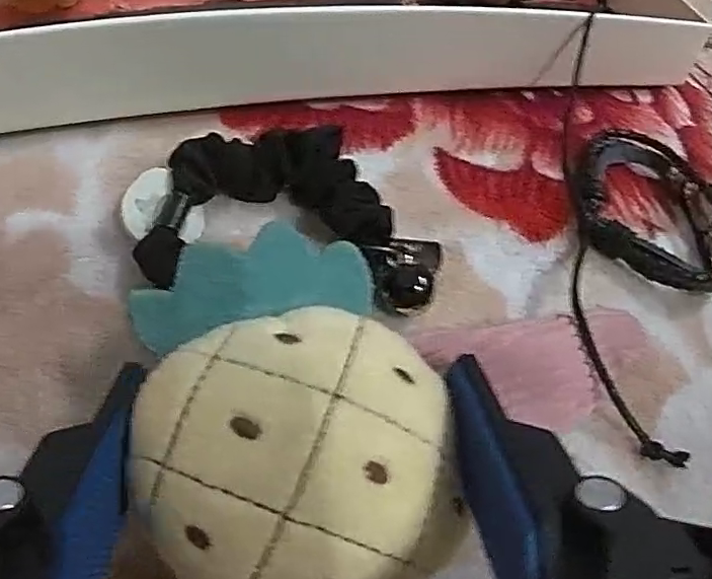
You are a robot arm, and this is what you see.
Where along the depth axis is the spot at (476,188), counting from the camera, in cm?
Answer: Depth: 18.7 cm.
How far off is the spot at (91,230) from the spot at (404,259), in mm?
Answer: Somewhere around 81 mm.
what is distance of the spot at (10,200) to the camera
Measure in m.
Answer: Looks like 0.153 m.
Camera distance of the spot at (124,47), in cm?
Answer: Somewhere near 15.1 cm.
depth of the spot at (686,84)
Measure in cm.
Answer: Roughly 26.1 cm.
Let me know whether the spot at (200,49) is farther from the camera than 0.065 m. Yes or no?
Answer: Yes.
